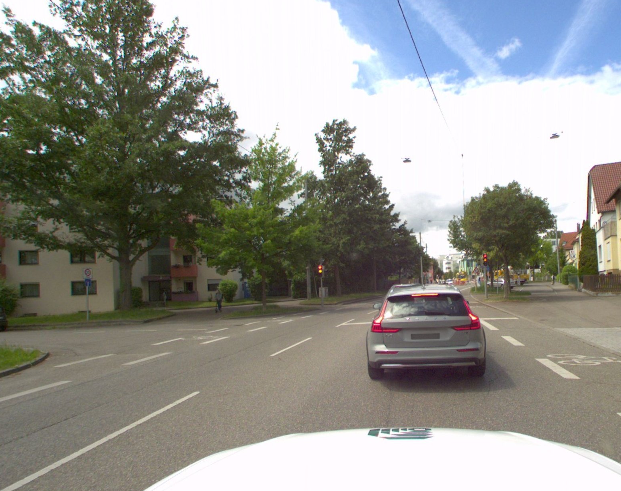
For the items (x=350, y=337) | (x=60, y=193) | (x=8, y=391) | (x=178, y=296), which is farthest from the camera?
(x=178, y=296)

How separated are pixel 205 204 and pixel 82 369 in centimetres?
2193

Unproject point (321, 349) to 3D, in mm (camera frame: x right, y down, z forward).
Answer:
(320, 2525, 9507)

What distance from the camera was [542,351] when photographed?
7.13 meters

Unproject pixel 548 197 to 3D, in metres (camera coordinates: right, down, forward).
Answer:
(14.02, -2.87, 20.75)

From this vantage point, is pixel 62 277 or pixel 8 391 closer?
pixel 8 391

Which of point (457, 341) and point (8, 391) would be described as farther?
point (8, 391)

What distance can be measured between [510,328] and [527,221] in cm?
1223

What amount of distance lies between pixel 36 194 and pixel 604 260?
4312 cm

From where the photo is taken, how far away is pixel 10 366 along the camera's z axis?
1030 cm

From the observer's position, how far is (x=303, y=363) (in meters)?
7.92

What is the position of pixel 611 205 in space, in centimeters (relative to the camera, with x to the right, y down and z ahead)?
(2948, -411, 3321)

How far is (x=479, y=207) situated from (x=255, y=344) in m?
16.2

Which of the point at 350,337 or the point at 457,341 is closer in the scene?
the point at 457,341

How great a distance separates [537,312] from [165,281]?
37583mm

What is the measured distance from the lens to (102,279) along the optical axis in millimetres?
37896

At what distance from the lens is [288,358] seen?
8.65 m

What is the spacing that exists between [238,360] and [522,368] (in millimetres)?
6112

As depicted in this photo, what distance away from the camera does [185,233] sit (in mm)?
33503

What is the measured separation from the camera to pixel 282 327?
53.9 feet

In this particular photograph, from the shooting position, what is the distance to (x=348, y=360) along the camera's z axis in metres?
7.42

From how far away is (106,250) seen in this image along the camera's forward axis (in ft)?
104

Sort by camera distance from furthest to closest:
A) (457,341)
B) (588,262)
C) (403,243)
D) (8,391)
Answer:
1. (403,243)
2. (588,262)
3. (8,391)
4. (457,341)
